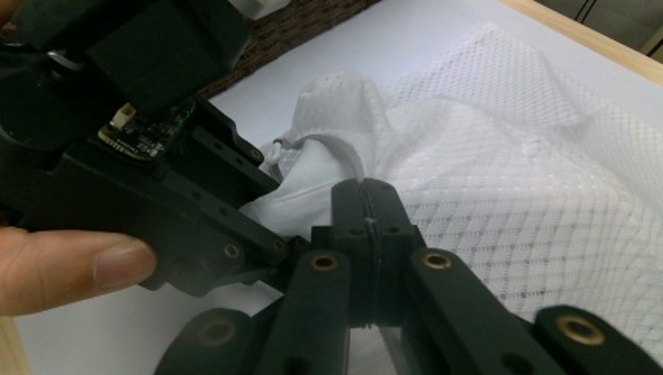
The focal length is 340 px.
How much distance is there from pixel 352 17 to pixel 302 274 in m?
0.343

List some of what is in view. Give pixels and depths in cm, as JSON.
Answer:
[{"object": "bag", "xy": [540, 164], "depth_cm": 17.9}]

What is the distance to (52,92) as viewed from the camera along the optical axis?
68mm

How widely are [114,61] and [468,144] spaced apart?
0.546ft

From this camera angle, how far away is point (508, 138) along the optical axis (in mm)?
190

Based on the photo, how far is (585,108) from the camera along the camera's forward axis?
284mm

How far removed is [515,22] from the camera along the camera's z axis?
345 mm

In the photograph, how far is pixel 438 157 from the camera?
0.175 meters

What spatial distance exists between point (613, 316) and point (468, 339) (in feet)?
0.596

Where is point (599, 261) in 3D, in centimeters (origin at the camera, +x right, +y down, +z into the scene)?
(13.7, 3.7, 17.1)

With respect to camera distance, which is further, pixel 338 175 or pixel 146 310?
pixel 146 310

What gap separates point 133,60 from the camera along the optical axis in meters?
0.065

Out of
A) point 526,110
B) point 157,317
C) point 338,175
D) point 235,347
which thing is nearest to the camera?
point 235,347

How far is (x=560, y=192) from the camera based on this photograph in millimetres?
167

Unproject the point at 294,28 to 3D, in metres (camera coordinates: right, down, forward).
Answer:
(-0.034, -0.153, 0.323)

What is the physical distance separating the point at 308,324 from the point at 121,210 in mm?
47

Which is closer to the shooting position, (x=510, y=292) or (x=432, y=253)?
(x=432, y=253)

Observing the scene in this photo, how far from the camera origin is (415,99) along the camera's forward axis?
0.972 ft
